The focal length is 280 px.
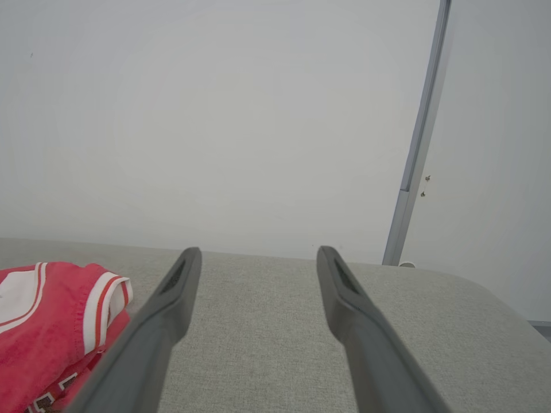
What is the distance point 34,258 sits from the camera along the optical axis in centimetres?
41.7

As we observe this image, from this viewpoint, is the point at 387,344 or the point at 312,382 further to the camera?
the point at 312,382

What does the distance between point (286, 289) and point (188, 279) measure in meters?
0.32

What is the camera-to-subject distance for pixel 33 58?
0.52 meters

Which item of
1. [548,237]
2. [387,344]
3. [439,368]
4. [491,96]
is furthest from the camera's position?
[548,237]

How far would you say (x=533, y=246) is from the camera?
2.461ft

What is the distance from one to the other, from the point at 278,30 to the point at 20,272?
53.1 centimetres

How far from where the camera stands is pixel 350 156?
0.60 metres

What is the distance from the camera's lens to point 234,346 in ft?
0.95

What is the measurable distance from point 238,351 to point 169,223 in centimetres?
42.5

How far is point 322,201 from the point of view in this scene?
0.63 metres

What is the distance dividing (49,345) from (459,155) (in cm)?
77.8

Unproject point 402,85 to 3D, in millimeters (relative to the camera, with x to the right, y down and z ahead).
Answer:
(239, -229, 556)

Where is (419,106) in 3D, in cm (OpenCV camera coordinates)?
(27.7, -19.4, 57.1)

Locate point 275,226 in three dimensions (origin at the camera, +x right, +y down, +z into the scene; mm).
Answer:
(0, 46, 648)

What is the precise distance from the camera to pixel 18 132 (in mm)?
564

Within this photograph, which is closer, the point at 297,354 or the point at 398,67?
the point at 297,354

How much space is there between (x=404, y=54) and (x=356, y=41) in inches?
3.59

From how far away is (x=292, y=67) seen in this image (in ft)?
1.77

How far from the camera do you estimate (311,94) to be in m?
0.56

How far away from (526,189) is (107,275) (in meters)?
0.87

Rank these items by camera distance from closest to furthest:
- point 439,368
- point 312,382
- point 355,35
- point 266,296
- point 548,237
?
point 312,382 < point 439,368 < point 266,296 < point 355,35 < point 548,237

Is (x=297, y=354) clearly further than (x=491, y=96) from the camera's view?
No
